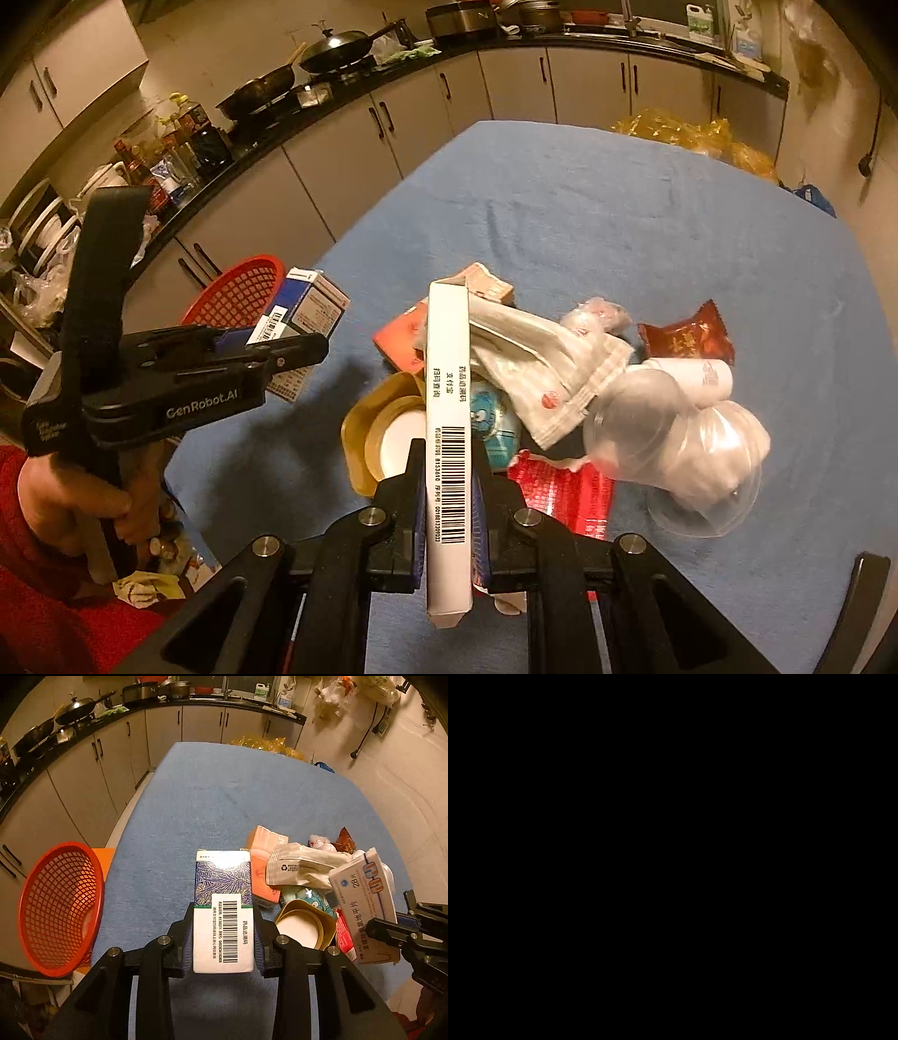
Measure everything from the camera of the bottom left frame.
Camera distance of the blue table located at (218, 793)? I'd say 30.0 cm.
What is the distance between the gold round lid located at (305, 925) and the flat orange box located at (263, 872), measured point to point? 7.8 cm or so.
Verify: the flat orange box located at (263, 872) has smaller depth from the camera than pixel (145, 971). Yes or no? No
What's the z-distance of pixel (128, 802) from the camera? It's 129.1 cm away.
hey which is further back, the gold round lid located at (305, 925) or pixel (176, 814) I think pixel (176, 814).
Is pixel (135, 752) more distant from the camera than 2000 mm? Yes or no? No
